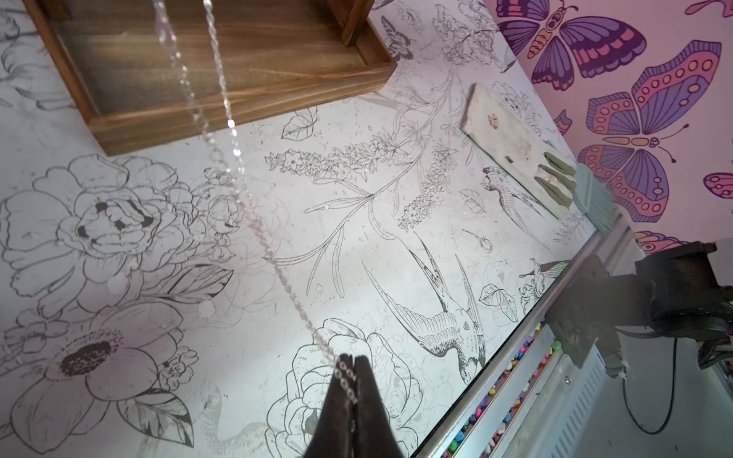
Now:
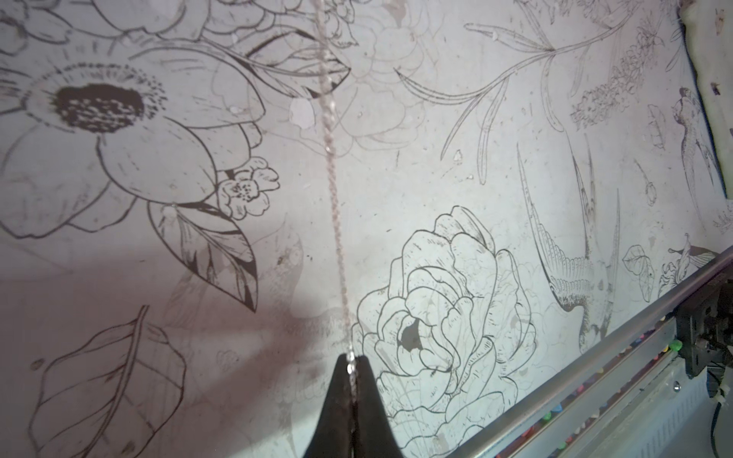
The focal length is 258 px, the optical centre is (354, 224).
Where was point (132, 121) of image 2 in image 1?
[104, 358]
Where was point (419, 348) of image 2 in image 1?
hidden
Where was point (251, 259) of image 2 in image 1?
[185, 412]
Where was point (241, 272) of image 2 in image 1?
[180, 423]
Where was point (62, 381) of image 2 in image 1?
out of view
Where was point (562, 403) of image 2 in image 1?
[464, 430]
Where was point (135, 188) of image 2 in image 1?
[108, 397]
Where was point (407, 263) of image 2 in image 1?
[297, 372]
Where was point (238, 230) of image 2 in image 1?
[175, 397]
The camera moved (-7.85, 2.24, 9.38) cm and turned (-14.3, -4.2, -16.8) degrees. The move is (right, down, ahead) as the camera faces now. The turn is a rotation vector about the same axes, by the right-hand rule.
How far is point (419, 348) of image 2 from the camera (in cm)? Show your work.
Match in image 1: hidden, so can't triangulate
Depth ≈ 13.8 cm
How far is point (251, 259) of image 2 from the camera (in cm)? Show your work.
Match in image 1: (185, 412)
Lens distortion: small, but non-square pixels can throw off triangulation
Depth ≈ 10.3 cm
